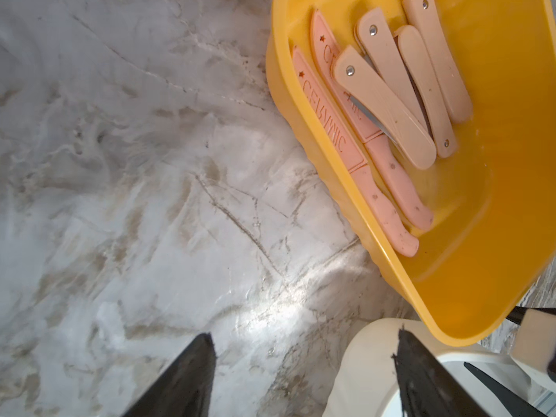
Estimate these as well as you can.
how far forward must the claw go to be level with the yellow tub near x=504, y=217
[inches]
5.3 inches
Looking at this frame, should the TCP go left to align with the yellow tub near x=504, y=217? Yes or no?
no
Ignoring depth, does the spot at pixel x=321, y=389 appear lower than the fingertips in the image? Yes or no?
yes
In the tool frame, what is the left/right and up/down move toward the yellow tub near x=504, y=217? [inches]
6.8 inches to the right, 1.2 inches down
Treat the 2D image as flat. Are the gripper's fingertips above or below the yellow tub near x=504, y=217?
below
